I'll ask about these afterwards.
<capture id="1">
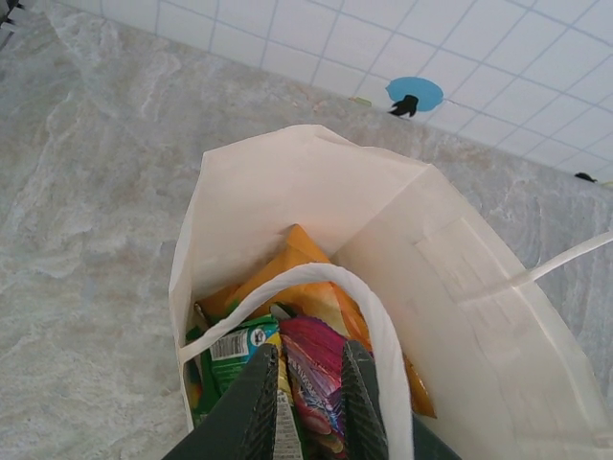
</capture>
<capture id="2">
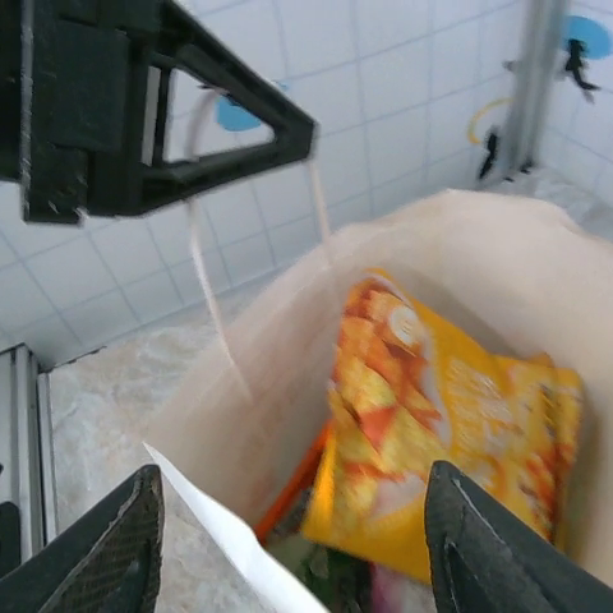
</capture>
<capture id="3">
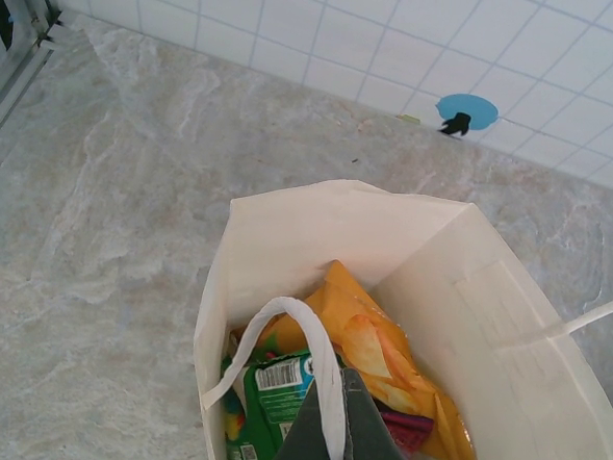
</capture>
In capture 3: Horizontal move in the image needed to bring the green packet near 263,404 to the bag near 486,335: right.
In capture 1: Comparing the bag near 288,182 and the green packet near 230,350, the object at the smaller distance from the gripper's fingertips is the bag.
